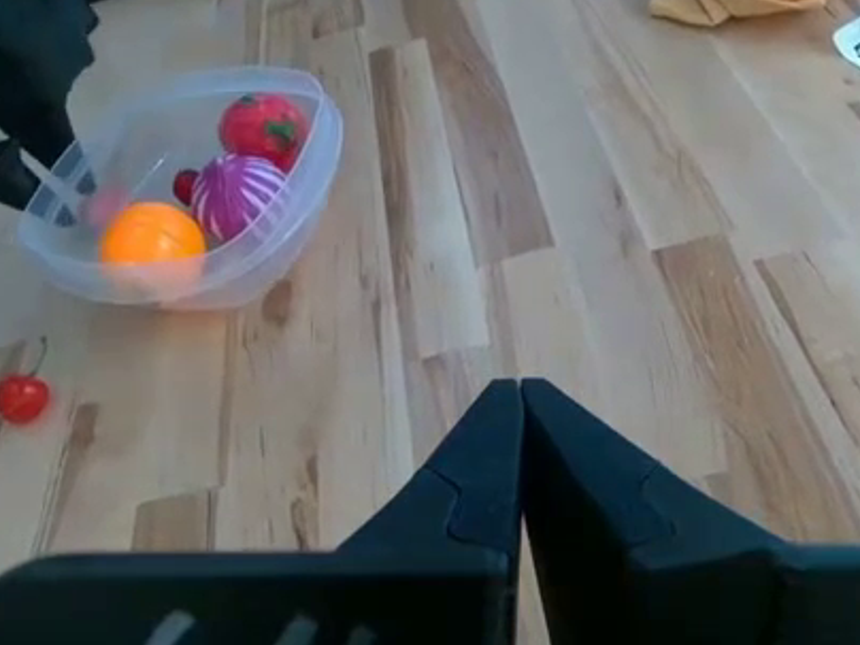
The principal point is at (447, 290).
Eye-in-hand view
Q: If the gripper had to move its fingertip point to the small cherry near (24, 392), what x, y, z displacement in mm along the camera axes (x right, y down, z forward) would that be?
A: (-235, 35, 246)
